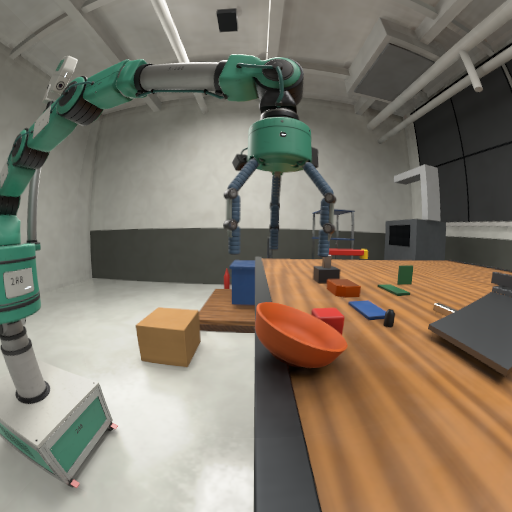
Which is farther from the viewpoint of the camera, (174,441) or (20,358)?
(174,441)

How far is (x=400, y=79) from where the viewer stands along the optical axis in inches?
92.02

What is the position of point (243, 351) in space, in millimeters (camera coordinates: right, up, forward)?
(-107, -819, 1872)

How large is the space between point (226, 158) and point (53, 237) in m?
3.735

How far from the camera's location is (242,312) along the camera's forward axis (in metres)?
2.514

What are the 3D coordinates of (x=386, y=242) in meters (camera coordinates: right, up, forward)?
(1.918, 0.198, 3.038)

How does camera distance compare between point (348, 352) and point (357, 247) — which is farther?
point (357, 247)

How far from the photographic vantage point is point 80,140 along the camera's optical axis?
11.608 feet

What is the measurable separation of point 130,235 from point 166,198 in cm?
111.1

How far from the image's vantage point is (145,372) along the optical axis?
141.6cm

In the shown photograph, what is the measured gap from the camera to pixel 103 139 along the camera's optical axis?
163.43 inches

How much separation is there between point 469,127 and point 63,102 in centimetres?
470.6

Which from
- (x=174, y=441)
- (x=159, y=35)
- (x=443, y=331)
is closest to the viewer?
(x=443, y=331)

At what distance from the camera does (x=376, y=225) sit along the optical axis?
171.91 inches

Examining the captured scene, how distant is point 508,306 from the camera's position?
0.205 meters

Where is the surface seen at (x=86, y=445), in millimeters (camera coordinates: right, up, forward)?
(-742, -830, 572)

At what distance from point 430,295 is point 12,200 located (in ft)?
4.578

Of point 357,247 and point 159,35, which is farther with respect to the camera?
point 357,247

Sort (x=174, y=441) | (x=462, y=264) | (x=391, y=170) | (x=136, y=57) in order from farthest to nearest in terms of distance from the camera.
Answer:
1. (x=391, y=170)
2. (x=136, y=57)
3. (x=462, y=264)
4. (x=174, y=441)

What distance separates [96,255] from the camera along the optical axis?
440.9cm

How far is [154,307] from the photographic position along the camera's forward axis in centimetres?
289.8

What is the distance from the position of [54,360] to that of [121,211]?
3.772m

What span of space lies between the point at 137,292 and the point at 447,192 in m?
5.802
